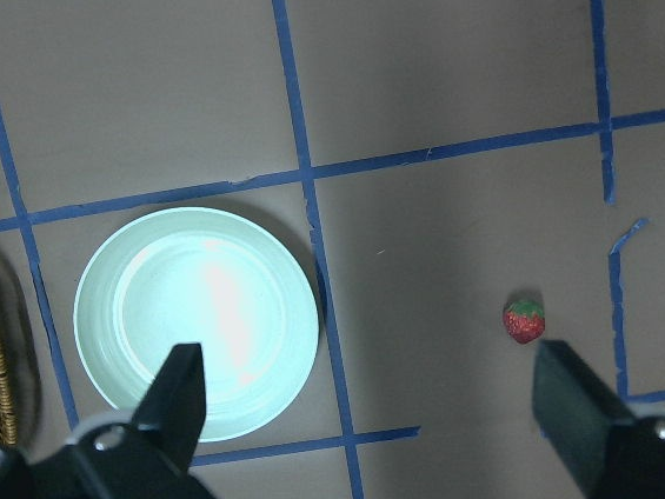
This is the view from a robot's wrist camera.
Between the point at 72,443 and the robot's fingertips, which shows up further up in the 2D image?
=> The robot's fingertips are further up in the 2D image.
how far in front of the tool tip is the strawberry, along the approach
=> Roughly 26.8 cm ahead of the tips.
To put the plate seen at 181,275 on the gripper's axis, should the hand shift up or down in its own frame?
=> Go down.
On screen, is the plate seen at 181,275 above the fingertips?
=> Yes.
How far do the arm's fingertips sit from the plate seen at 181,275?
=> Looks like 32.5 cm.
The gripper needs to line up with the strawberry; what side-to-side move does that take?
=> 13.6 cm right, more or less.
